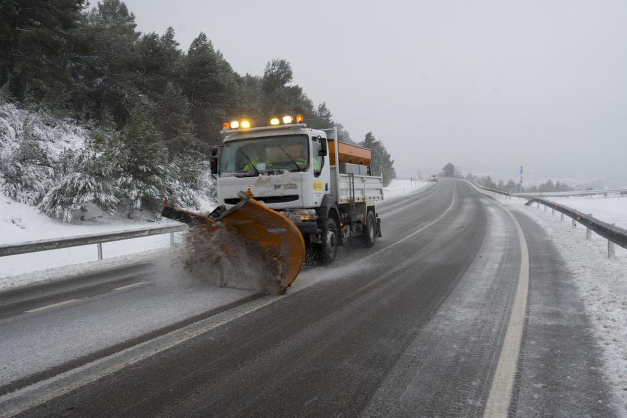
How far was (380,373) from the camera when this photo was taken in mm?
3164

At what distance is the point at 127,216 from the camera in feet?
54.3

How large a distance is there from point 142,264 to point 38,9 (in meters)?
19.8

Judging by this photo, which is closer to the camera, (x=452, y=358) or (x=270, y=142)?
(x=452, y=358)

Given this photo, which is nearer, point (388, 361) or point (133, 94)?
point (388, 361)

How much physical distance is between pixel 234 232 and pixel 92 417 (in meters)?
3.52

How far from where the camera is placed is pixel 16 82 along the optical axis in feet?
74.3

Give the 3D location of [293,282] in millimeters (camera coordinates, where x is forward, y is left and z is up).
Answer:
(6051, 316, -1148)

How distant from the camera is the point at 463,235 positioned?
482 inches

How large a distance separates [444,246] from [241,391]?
8077mm

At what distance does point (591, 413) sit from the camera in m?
2.56

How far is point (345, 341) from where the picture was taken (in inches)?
151

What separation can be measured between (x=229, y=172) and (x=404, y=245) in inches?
205

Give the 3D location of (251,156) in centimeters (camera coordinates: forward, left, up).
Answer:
(744, 121, 101)

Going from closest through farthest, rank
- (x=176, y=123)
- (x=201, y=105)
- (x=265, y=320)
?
(x=265, y=320) < (x=176, y=123) < (x=201, y=105)

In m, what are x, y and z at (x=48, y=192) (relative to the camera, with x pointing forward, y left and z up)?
(14.27, 9.80, 0.62)

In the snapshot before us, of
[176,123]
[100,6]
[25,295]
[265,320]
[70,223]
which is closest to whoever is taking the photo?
[265,320]

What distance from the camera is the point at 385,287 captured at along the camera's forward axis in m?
5.93

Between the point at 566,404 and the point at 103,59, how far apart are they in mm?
32404

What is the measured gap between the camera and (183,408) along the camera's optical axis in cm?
267

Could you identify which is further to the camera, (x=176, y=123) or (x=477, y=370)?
(x=176, y=123)

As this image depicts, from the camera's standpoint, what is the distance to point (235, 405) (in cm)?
270

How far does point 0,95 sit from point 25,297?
14.2 m
